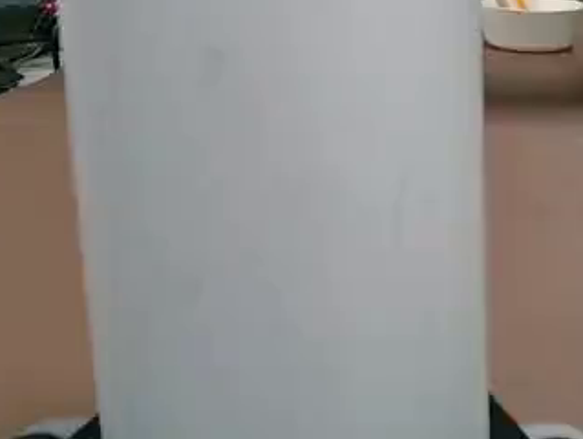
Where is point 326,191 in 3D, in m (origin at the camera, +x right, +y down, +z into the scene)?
(0.004, -0.003, 0.081)

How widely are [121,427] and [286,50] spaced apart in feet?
0.186

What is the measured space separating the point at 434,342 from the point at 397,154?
2.6 centimetres

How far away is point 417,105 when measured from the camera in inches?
3.29

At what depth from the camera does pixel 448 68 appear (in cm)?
8.6

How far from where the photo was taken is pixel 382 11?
78mm

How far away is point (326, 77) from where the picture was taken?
0.256 feet

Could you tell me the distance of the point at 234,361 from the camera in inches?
3.39

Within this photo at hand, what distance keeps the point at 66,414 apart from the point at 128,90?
0.187 meters

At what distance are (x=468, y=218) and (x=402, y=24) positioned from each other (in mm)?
29

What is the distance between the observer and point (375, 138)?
0.267ft

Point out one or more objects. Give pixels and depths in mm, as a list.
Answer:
- white cylindrical oil pot (275,169): 80 mm

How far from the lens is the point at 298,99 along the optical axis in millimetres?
78

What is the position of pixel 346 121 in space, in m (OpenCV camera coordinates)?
(0.006, -0.011, 0.080)

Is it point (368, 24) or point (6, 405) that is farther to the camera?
point (6, 405)

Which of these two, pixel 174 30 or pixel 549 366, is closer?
pixel 174 30

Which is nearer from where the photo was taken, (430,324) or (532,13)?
(430,324)

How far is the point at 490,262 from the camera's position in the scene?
0.321 metres
